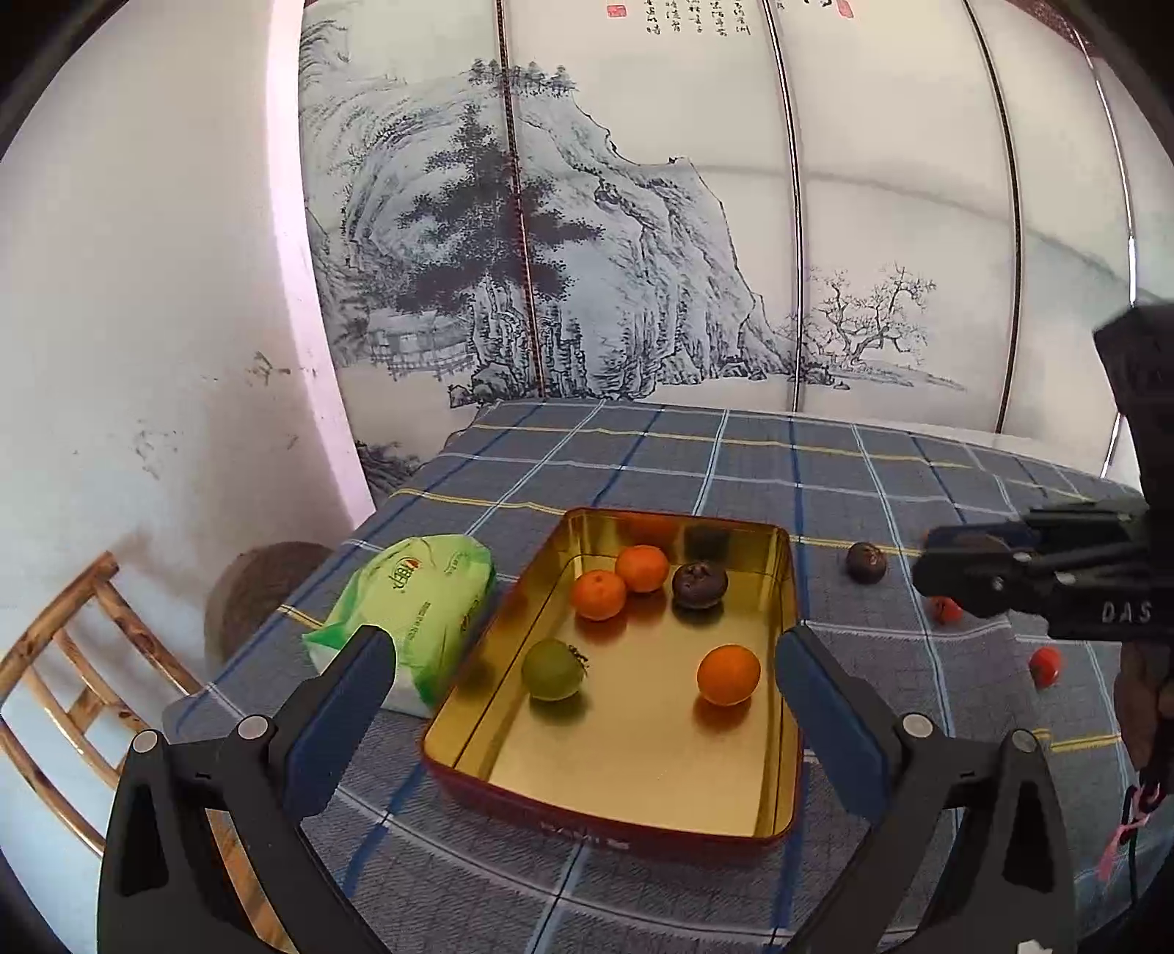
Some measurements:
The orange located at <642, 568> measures 3.6 cm across.
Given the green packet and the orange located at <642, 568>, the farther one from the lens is the orange.
